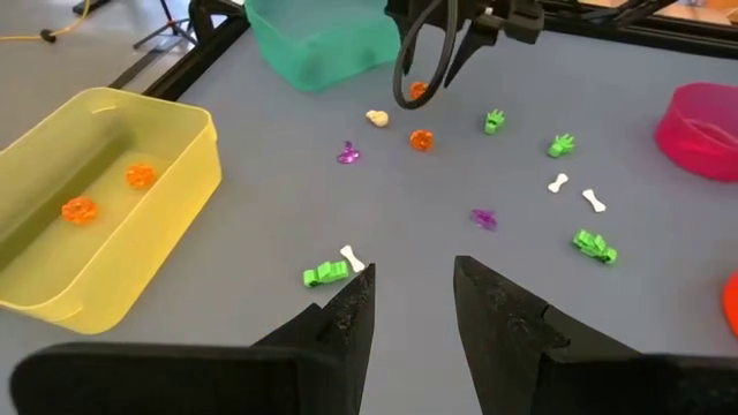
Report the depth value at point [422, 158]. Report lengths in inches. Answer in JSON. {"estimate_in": 15.0}
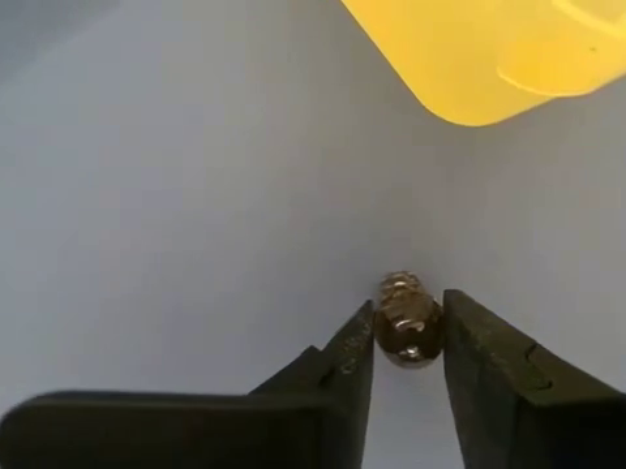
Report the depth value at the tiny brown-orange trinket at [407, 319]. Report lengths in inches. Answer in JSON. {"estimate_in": 3.8}
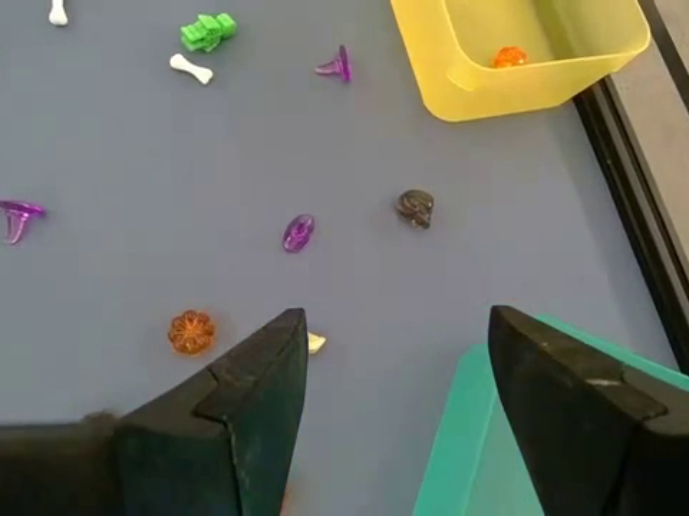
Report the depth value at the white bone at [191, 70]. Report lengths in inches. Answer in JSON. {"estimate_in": 11.1}
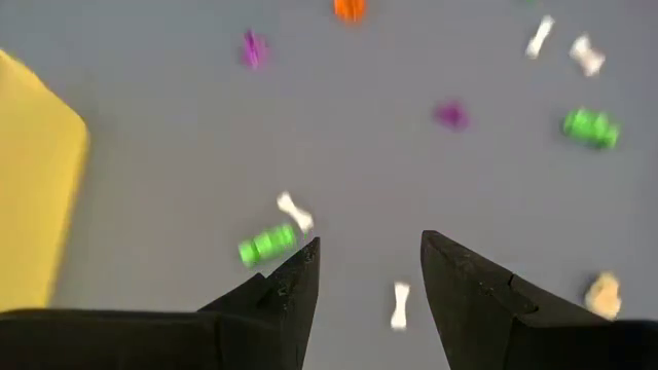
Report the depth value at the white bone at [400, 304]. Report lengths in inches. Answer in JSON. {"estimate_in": 7.9}
